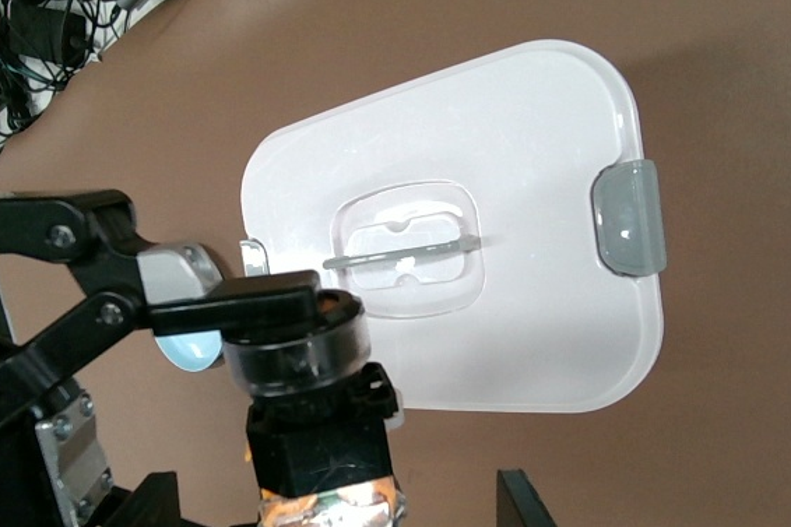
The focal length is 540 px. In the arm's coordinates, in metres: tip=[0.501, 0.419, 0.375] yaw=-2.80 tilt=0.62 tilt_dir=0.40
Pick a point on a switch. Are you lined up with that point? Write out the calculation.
Switch: pixel (317, 429)
Where the gripper would land, going straight down: (380, 452)
Offset right in the image ≈ -0.017 m
Offset up in the image ≈ 0.008 m
Image right, in the arm's axes = (cos(yaw), sin(yaw)) = (cos(-2.80), sin(-2.80)) = (-0.942, -0.335)
Image up, in the arm's axes = (-sin(yaw), cos(yaw)) = (0.335, -0.942)
Move = offset right × image right + offset up × image up = -0.017 × (-0.942, -0.335) + 0.008 × (0.335, -0.942) = (0.019, -0.002) m
Target = tip + move = (0.501, 0.419) + (0.019, -0.002) = (0.520, 0.417) m
Distance to move = √(0.019² + (-0.002)²) = 0.019 m
Lined up (within 0.02 m)? 0.019 < 0.02, so yes
